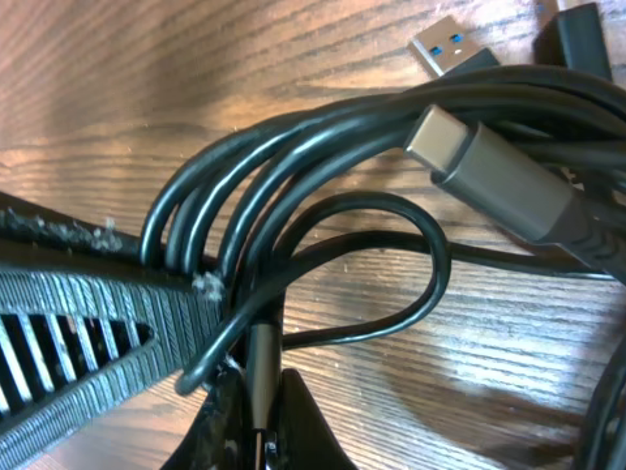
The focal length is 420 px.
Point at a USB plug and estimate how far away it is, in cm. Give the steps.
Position in the image: (444, 47)
Edges: (431, 75), (469, 37)
Size in the image = sqrt((469 - 431)^2 + (75 - 37)^2) = 54 px
Actual size ≈ 1.4 cm
Distance = focal length * actual size / size in the image = 420 * 1.4 / 54 = 10.9 cm
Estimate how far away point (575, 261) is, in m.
0.11
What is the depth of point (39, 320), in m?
0.08
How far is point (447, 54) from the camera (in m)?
0.12
